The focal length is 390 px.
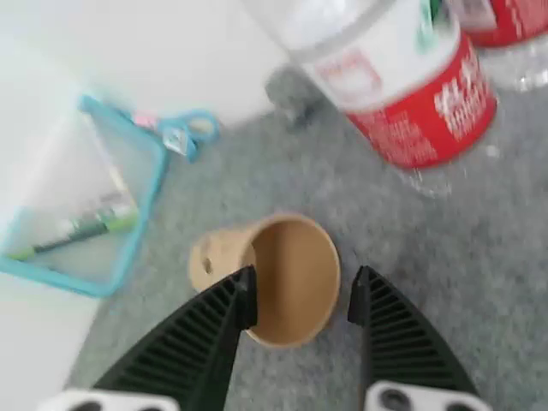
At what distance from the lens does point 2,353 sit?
39.7 centimetres

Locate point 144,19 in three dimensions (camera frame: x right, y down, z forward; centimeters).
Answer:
(-11.7, -15.9, 33.0)

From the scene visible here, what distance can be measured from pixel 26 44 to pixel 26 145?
0.102 metres

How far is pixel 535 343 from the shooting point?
0.161m

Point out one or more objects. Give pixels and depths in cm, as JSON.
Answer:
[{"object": "cup", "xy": [282, 279], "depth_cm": 24.5}]

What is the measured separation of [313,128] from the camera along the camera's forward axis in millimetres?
330

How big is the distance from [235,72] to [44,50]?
202 mm

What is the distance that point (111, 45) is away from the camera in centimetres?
36.8

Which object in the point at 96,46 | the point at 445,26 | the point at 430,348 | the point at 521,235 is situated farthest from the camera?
the point at 96,46

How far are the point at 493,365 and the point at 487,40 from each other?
6.34 inches

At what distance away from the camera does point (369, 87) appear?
0.539 feet

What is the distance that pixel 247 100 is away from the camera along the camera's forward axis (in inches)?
15.61

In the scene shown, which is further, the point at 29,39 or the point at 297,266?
the point at 29,39

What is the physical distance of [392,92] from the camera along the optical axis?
0.537 feet

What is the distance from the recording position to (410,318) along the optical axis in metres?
0.104

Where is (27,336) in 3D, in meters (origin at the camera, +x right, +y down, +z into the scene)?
(-0.272, 0.140, 0.413)

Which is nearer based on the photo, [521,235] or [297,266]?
[521,235]

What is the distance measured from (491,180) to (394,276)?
7.3cm
